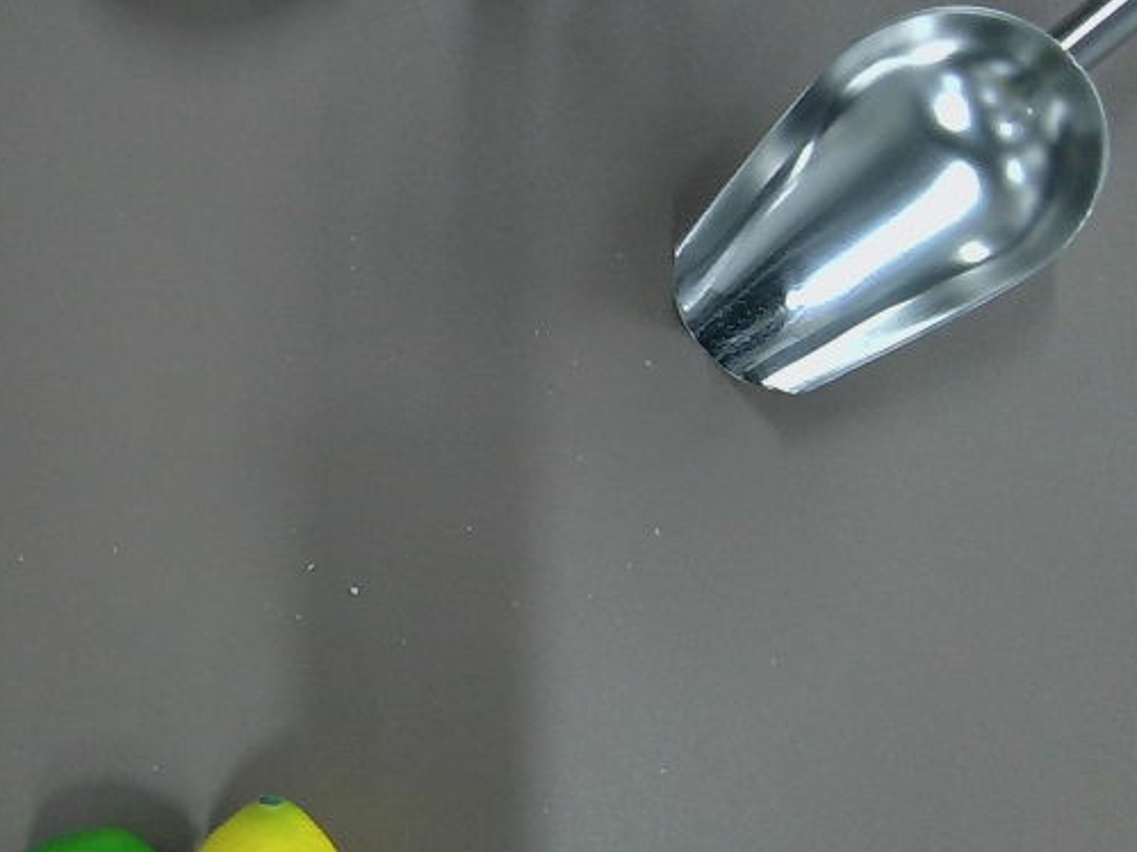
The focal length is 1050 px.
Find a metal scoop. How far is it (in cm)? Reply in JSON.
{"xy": [933, 169], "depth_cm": 36.5}
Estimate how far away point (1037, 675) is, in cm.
36.8
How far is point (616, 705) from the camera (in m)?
0.390
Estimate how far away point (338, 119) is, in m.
0.426
